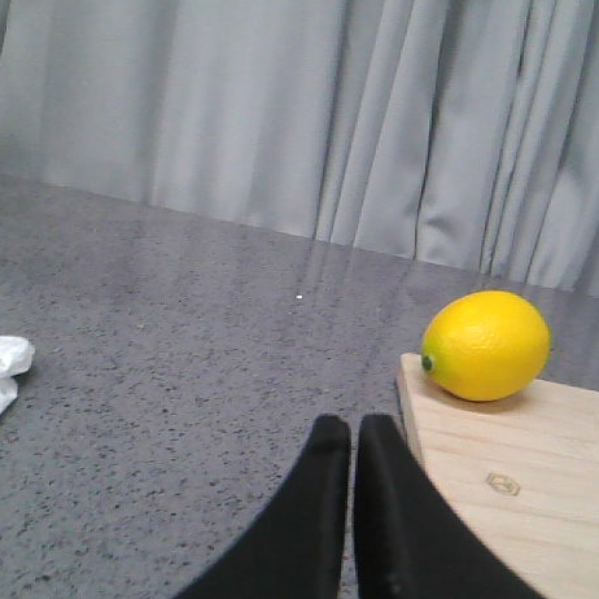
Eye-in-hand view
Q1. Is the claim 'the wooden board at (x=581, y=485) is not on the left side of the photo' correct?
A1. yes

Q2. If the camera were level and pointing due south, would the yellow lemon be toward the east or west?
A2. west

